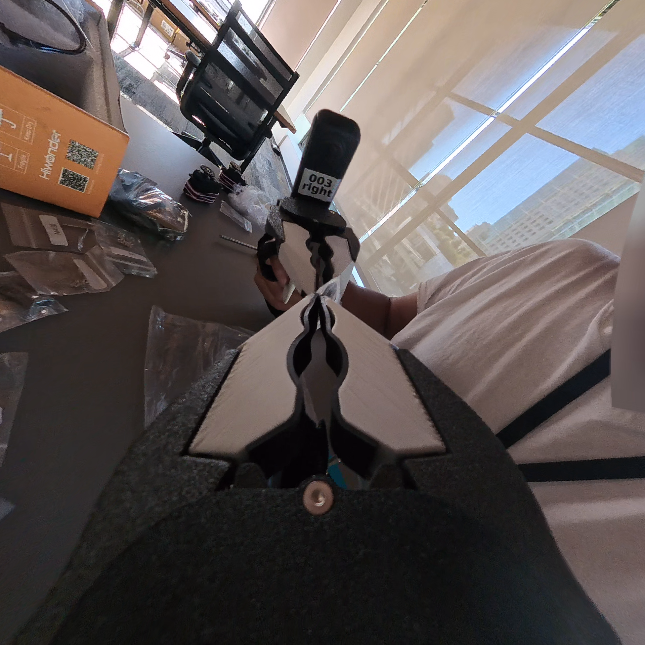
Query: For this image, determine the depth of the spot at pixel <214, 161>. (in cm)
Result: 203.7 cm or so.
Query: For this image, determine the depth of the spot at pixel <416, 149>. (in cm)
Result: 275.4 cm or so.
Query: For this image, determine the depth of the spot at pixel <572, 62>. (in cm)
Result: 186.2 cm or so.
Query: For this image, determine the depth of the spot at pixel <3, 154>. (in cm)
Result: 19.3 cm or so.
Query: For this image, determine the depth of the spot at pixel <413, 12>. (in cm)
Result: 325.7 cm or so.
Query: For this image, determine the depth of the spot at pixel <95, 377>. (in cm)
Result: 18.0 cm or so.
